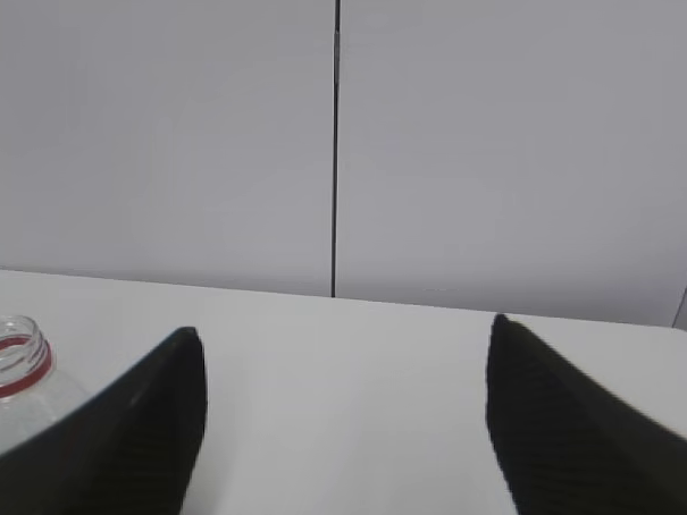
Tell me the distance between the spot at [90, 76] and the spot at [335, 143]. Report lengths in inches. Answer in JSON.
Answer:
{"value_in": 9.4}
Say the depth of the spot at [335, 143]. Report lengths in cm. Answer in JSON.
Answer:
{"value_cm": 54.0}
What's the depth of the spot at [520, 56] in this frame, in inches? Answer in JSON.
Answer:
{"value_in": 19.1}
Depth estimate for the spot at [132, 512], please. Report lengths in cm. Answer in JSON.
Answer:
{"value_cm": 8.4}
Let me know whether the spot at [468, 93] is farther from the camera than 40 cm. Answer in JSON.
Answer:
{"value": true}
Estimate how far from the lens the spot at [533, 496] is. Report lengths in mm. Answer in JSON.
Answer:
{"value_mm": 98}
